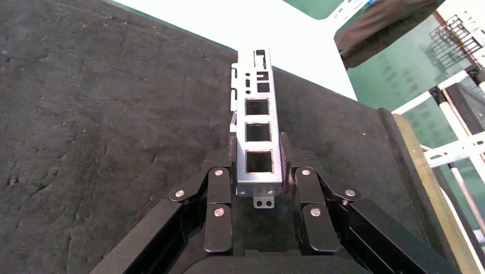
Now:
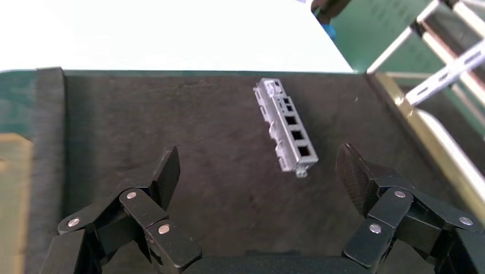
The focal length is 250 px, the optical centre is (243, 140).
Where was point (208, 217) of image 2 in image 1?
[22, 239]
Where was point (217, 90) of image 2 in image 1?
[171, 47]
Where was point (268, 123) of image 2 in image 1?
[230, 117]
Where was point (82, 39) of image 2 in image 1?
out of view
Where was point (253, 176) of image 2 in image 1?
[167, 187]
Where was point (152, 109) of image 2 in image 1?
[43, 26]
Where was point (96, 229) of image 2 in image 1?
on the gripper
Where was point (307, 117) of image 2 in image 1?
[293, 132]
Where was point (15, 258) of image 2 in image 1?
out of view
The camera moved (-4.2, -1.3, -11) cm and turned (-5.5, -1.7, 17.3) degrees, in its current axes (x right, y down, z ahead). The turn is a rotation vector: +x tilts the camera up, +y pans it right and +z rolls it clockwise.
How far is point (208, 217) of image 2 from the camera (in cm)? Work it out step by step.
In image 1: (22, 239)
Lens distortion: small
Corrected for the turn = (22, 239) rotated by (5.5, 1.7, -17.3) degrees = (77, 266)
Shift in x = 77 - 208 = -131 px
Pixels from centre = 77 - 243 = -166 px
Depth = (focal length * move right - pixels from centre * move ahead) / shift = (250 * (-4.2) - (-166) * (-11)) / (-131) = (-1050 - 1826) / (-131) = -2876 / (-131) = 22.0 cm
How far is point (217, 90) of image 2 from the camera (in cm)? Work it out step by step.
In image 1: (171, 47)
Lens distortion: small
Corrected for the turn = (171, 47) rotated by (5.5, 1.7, -17.3) degrees = (148, 46)
Shift in x = 148 - 217 = -69 px
Pixels from centre = 148 - 243 = -95 px
Depth = (focal length * move right - pixels from centre * move ahead) / shift = (250 * (-4.2) - (-95) * (-11)) / (-69) = (-1050 - 1045) / (-69) = -2095 / (-69) = 30.4 cm
